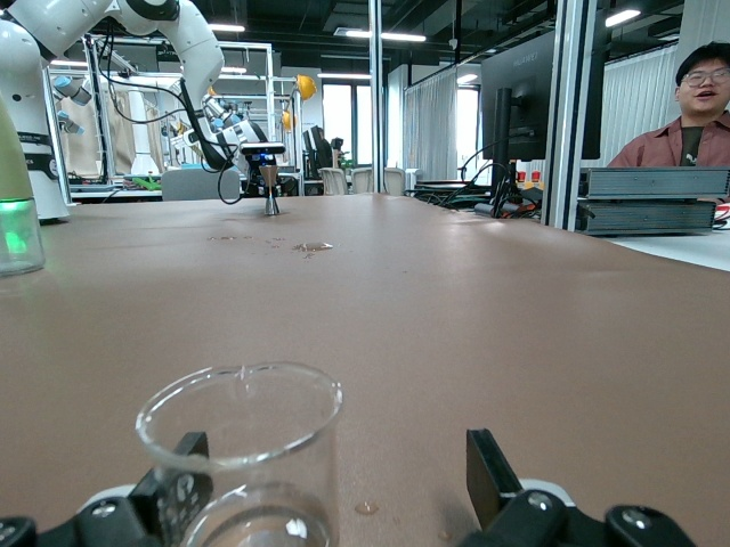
Prompt: What's the distance from my viewpoint to point x=621, y=450 (cm)?
Response: 18.7

Prompt: Point x=298, y=339 — depth (cm)?
Response: 31.2

Prompt: How far away does point x=590, y=508 sit from the point where this was shot (cm)?
Response: 15.5

Prompt: Less than 19cm between the lens and point x=371, y=303?
Response: No.

Prompt: Can you tell if point x=111, y=251 is more than 200cm away from the camera?
Response: No.

Prompt: When you look at this picture and think about how far things are from the camera, which would you say is nearer, point x=34, y=132 or point x=591, y=254?
Response: point x=591, y=254

Prompt: distance point x=621, y=450 and point x=590, y=508
(in cm)
Response: 4.4

